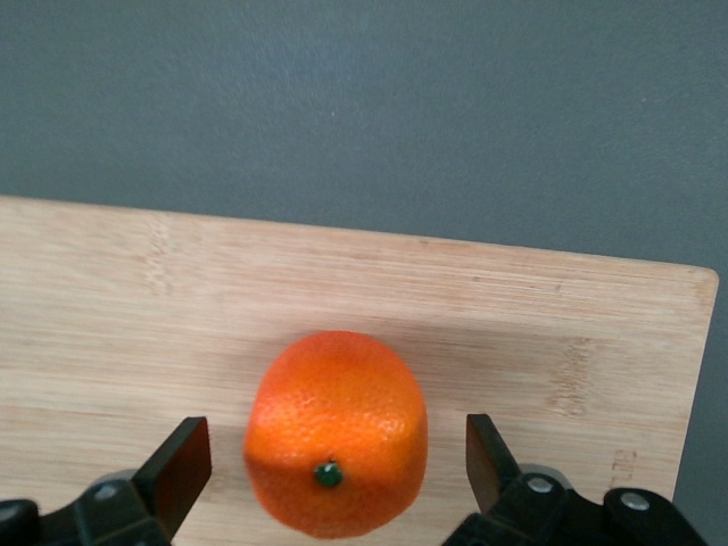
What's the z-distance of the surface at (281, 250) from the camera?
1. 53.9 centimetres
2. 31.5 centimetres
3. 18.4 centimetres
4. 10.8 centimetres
3
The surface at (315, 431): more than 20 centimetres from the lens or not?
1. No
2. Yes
1
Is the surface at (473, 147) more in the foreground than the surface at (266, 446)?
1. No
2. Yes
1
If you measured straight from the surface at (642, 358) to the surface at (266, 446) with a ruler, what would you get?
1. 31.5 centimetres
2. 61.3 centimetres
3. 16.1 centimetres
3
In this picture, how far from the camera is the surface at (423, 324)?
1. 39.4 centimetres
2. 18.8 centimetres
2
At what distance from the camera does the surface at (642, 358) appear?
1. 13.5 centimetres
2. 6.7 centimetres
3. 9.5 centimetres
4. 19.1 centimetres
4
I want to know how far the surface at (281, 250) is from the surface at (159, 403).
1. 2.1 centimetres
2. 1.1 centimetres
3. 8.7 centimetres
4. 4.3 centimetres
3
